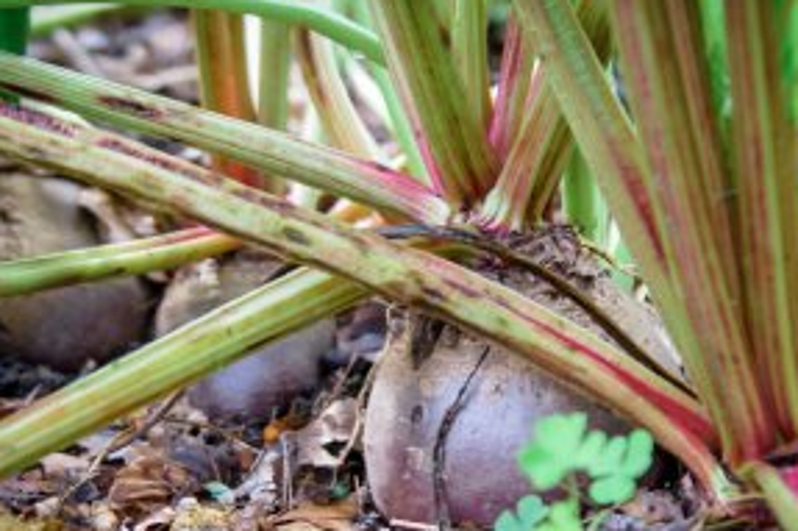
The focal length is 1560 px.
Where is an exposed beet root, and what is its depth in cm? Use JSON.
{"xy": [482, 398], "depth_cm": 42.4}
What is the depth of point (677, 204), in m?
0.357
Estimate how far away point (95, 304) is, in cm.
54.1
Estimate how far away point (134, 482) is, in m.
0.462
